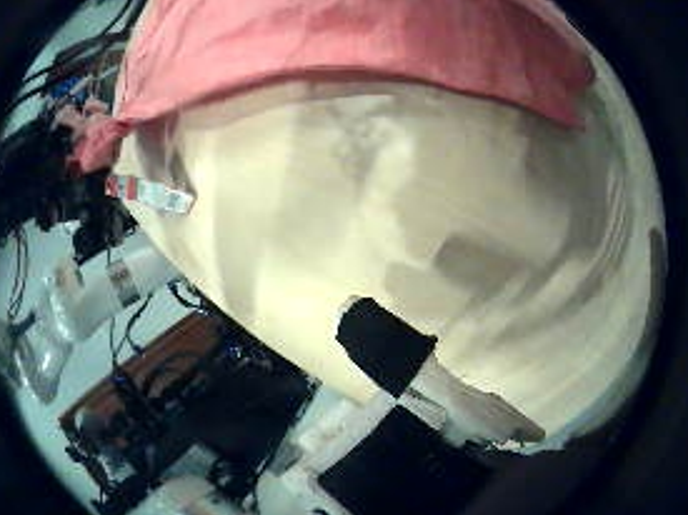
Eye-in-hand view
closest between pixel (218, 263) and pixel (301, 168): Pixel (301, 168)
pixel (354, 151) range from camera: 92 mm
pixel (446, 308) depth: 110 mm
